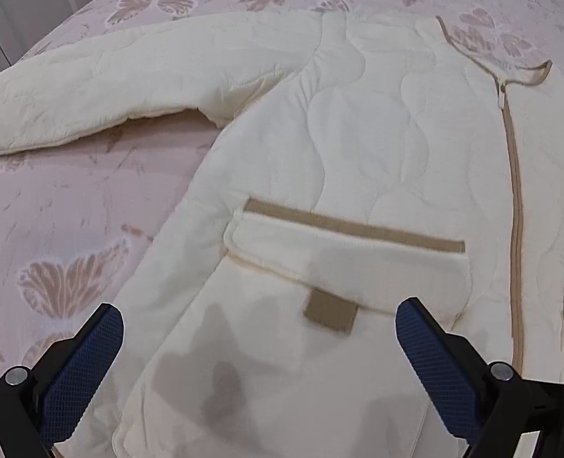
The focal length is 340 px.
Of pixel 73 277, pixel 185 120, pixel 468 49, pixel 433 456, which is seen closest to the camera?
pixel 433 456

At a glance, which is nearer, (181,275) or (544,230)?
(181,275)

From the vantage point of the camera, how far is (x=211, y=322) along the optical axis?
18.1cm

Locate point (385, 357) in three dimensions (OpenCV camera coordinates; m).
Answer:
(0.059, 0.072, 0.174)

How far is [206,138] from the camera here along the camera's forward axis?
27.6 centimetres

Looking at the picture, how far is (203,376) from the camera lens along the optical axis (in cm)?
16.5

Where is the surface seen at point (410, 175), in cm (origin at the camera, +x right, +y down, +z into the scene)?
(9.8, -3.9, 24.1)

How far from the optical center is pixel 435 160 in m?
0.25

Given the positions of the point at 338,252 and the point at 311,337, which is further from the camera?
the point at 338,252

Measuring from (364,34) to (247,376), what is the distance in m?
0.34

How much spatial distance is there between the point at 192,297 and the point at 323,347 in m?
0.08

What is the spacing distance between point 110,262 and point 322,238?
149mm

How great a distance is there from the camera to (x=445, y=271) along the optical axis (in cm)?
20.3

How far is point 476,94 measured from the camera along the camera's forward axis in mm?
292

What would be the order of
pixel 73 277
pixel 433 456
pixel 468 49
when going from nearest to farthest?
pixel 433 456
pixel 73 277
pixel 468 49

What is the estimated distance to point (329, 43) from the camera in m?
0.30

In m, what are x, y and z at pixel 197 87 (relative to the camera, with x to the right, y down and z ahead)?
(-0.065, -0.111, 0.243)

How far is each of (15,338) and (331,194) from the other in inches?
10.10

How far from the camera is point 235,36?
296 millimetres

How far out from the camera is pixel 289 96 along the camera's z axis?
0.26 meters

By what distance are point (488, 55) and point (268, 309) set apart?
1.490 ft

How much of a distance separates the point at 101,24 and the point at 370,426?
0.55 m
